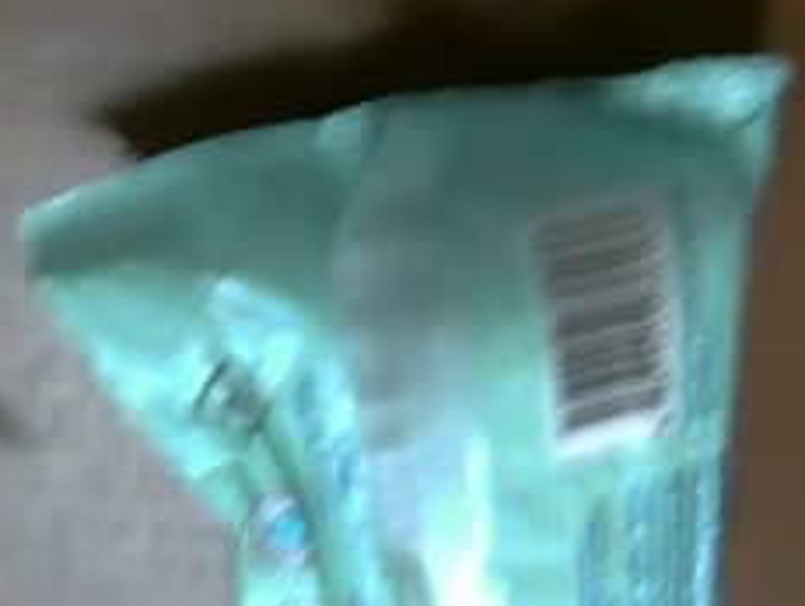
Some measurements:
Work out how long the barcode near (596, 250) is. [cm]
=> 2.5
